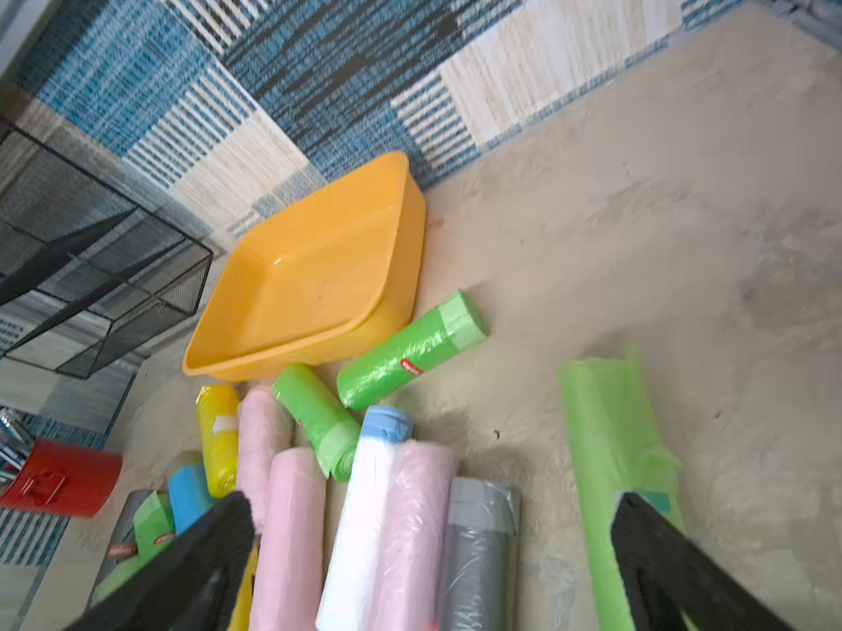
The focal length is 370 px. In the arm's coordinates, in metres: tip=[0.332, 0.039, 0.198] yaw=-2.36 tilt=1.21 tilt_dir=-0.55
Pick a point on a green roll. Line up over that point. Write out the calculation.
Green roll: pixel (609, 438)
Spot straight below the gripper: (584, 576)
Error right in the picture ≈ 0.030 m
Error up in the picture ≈ 0.057 m
Picture right, in the arm's axes = (cos(yaw), sin(yaw)) = (cos(-2.36), sin(-2.36)) = (-0.710, -0.704)
Picture up, in the arm's axes = (-sin(yaw), cos(yaw)) = (0.704, -0.710)
Move = error right × picture right + error up × picture up = 0.030 × (-0.710, -0.704) + 0.057 × (0.704, -0.710) = (0.019, -0.062) m
Goal = tip + move = (0.332, 0.039) + (0.019, -0.062) = (0.351, -0.023) m
Distance to move = √(0.019² + (-0.062)²) = 0.065 m
Lined up before the move (within 0.02 m)? 0.065 ≥ 0.02, so no
